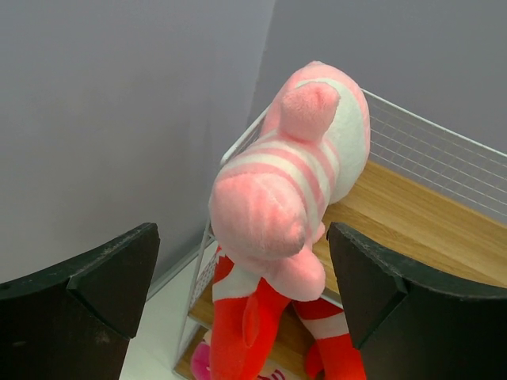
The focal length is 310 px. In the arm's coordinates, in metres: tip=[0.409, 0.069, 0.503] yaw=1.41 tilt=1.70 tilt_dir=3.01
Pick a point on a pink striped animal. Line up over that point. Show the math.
Pink striped animal: pixel (273, 191)
Going straight down, the gripper lands at: (242, 231)
Offset right in the image: about 0.011 m
Offset up in the image: about 0.014 m
Image right, in the arm's axes = (cos(yaw), sin(yaw)) = (cos(1.41), sin(1.41)) = (0.160, 0.987)
Image up, in the arm's axes = (-sin(yaw), cos(yaw)) = (-0.987, 0.160)
Move = offset right * image right + offset up * image up = 0.011 * (0.160, 0.987) + 0.014 * (-0.987, 0.160) = (-0.012, 0.013) m
New position = tip + move = (0.409, 0.069) + (-0.012, 0.013) = (0.397, 0.082) m
Distance to move = sqrt((-0.012)^2 + 0.013^2) = 0.018 m
Lined up before the move (within 0.02 m)? 0.018 < 0.02, so yes
